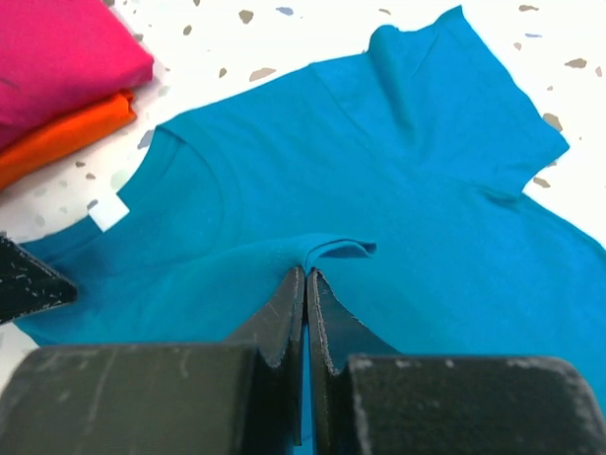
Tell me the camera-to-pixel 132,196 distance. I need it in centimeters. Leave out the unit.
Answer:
31.3
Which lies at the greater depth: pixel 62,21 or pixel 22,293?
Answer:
pixel 62,21
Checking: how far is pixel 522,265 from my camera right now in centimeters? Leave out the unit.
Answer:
27.8
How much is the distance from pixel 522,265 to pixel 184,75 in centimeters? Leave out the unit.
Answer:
32.6
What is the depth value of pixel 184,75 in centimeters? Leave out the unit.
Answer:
35.8
